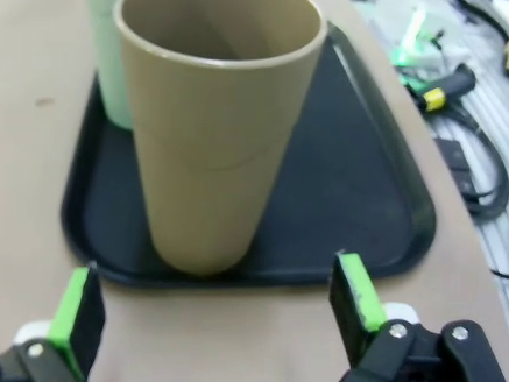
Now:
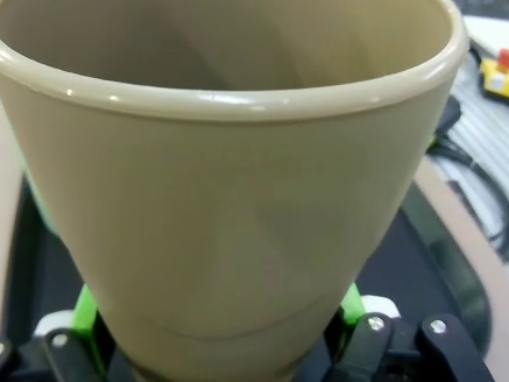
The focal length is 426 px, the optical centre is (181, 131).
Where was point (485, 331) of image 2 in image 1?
[424, 235]
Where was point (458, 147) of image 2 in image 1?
[468, 114]
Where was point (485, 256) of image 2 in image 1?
[442, 185]
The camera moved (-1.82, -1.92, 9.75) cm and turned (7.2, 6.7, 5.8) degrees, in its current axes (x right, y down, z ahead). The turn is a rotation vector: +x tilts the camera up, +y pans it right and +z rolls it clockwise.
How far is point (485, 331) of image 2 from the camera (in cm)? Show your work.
Match in image 1: (424, 235)
Lens distortion: too large to triangulate
Depth: about 17.1 cm
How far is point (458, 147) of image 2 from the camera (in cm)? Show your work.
Match in image 1: (468, 114)
Lens distortion: too large to triangulate
Depth: about 54.8 cm
